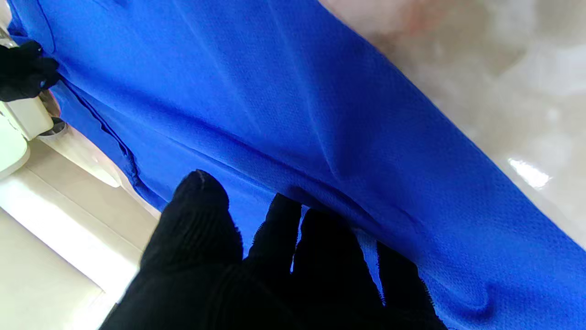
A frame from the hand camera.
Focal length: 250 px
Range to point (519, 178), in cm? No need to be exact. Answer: 9
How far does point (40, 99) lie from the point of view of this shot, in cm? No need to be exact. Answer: 47
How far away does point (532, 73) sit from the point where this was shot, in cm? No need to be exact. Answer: 8
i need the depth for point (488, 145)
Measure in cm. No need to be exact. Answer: 9
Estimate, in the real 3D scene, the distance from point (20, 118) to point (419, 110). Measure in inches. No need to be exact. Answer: 26
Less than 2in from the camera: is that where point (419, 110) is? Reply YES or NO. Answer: NO
